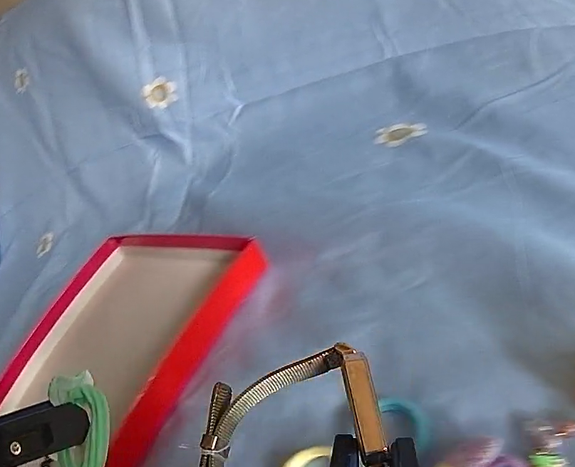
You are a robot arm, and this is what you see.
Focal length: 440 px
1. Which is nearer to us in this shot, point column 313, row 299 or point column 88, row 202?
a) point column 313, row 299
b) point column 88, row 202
a) point column 313, row 299
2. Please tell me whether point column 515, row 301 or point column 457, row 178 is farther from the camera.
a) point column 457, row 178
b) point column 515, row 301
a) point column 457, row 178
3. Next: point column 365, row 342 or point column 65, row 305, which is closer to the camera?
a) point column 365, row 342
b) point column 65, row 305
a) point column 365, row 342
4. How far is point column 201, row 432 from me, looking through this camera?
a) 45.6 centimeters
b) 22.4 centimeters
b) 22.4 centimeters
